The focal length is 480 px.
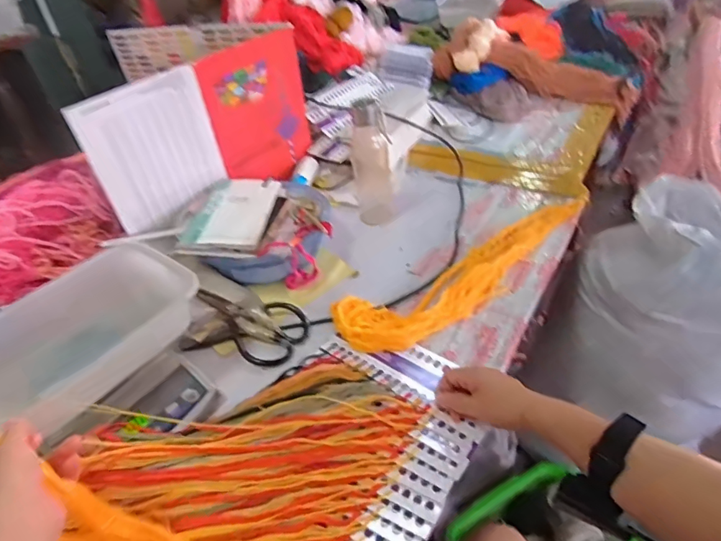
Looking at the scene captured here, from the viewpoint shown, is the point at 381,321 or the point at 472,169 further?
the point at 472,169

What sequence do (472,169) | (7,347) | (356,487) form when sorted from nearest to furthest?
1. (356,487)
2. (7,347)
3. (472,169)

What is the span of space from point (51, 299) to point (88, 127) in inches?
10.24

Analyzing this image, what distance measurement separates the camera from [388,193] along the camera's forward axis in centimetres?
89.2

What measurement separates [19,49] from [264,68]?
5.473ft

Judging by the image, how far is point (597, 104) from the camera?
1.19m

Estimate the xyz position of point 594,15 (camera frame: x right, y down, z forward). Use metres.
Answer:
(0.630, -0.690, 1.306)

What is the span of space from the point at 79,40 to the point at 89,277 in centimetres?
198.5

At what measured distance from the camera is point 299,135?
1.02 metres

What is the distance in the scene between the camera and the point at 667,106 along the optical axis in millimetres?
1419

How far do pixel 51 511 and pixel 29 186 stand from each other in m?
0.79

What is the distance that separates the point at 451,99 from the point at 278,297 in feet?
2.70

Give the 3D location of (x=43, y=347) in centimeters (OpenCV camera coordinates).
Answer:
(-42.6, 10.4, 62.7)

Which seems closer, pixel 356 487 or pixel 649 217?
pixel 356 487

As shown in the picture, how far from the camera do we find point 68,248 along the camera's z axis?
0.88m

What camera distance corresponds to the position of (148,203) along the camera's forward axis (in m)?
0.81

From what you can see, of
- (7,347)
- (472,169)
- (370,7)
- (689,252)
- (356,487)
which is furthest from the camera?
(370,7)

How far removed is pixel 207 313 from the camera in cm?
73.0

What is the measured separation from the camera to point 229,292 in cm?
76.0

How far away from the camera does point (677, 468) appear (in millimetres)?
419

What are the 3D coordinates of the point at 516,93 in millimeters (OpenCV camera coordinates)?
(378, -434, 1180)

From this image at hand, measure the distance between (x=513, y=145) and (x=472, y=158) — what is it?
0.325 ft

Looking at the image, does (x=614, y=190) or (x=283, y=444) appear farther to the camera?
(x=614, y=190)
